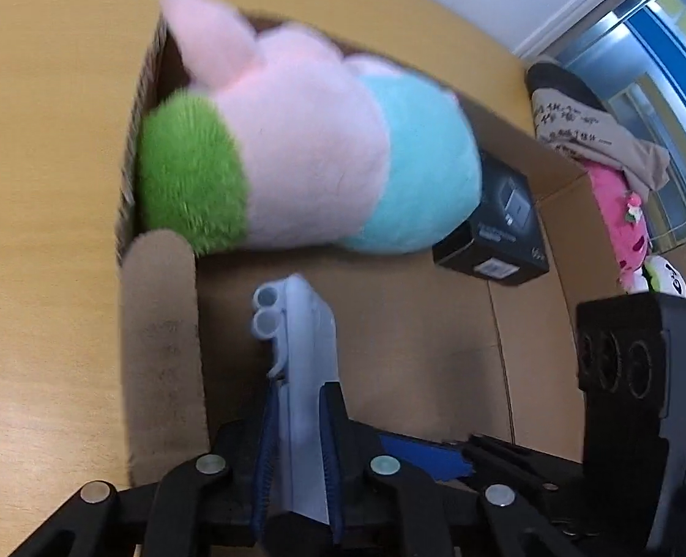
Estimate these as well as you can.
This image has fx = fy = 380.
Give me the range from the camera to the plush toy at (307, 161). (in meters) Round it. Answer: about 0.14 m
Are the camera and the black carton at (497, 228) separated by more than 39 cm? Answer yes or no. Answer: no
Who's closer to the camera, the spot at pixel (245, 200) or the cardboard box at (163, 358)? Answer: the cardboard box at (163, 358)
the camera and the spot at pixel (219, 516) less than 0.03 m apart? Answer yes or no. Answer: no
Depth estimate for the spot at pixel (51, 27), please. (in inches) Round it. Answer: about 7 in
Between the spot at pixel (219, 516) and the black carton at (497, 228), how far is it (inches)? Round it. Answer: about 10 in
